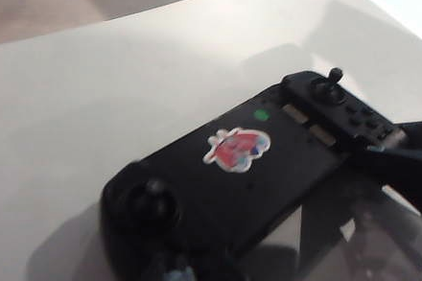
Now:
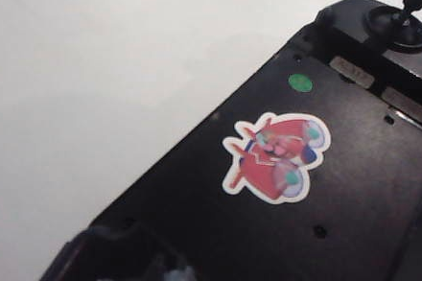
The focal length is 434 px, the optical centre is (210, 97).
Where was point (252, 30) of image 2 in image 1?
[252, 82]
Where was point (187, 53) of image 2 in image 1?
[208, 88]
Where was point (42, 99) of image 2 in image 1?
[125, 98]
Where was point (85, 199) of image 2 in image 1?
[136, 146]
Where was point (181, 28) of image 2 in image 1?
[208, 75]
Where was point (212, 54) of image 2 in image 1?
[223, 91]
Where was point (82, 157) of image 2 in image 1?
[138, 127]
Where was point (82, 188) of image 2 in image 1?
[136, 140]
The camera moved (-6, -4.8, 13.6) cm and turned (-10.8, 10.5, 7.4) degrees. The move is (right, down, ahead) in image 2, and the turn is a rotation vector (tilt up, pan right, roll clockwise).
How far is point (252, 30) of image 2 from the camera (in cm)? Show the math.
Same point in image 1: (252, 82)
Lens distortion: small
Corrected for the turn = (252, 82) rotated by (10.8, -10.5, -7.4) degrees = (165, -2)
Parallax in x = 165 − 252 = -87 px
Pixels from centre = 165 − 210 = -45 px
Depth = (focal length × move right − pixels from centre × move ahead) ÷ parallax = (434 × (-6) − (-45) × 13.6) ÷ (-87) = (-2604 − (-612)) ÷ (-87) = -1992 ÷ (-87) = 22.9 cm
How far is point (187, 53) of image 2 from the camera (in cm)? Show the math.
Same point in image 1: (208, 88)
Lens distortion: small
Corrected for the turn = (208, 88) rotated by (10.8, -10.5, -7.4) degrees = (120, 10)
Parallax in x = 120 − 187 = -67 px
Pixels from centre = 120 − 210 = -90 px
Depth = (focal length × move right − pixels from centre × move ahead) ÷ parallax = (434 × (-6) − (-90) × 13.6) ÷ (-67) = (-2604 − (-1224)) ÷ (-67) = -1380 ÷ (-67) = 20.6 cm
